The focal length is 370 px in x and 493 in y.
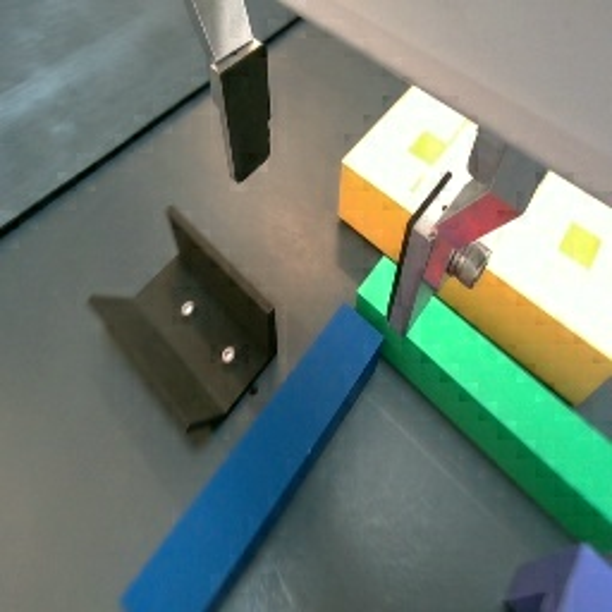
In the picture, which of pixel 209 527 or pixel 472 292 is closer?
pixel 209 527

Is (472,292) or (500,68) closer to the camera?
(500,68)

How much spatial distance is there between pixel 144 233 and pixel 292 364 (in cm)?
18.0

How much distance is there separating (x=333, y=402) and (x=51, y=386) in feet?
0.729

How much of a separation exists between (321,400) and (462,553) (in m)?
0.118

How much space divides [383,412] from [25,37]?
442 mm

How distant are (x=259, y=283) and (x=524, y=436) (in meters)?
0.219

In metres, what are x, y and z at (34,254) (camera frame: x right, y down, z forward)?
(-0.250, -0.036, 0.349)

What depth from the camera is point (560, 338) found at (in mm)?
259

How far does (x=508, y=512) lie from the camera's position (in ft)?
0.822

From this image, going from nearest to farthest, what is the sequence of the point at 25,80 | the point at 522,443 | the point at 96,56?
1. the point at 522,443
2. the point at 25,80
3. the point at 96,56

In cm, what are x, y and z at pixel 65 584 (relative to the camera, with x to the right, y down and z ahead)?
(-14.7, 13.2, 23.2)

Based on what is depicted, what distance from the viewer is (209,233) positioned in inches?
14.20

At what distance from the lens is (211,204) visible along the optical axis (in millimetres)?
377

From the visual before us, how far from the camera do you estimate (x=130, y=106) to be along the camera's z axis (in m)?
0.415

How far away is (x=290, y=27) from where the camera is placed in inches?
21.00

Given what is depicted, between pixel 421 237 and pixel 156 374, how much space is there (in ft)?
0.668

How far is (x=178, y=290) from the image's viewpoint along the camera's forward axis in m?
0.324

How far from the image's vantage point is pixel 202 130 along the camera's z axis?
0.429 m

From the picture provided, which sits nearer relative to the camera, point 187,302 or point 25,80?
point 187,302

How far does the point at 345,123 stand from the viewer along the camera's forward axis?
436 mm

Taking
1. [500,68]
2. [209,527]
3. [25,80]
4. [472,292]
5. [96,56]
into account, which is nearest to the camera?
[500,68]

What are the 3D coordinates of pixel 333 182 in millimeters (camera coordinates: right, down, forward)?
(36, -97, 392)
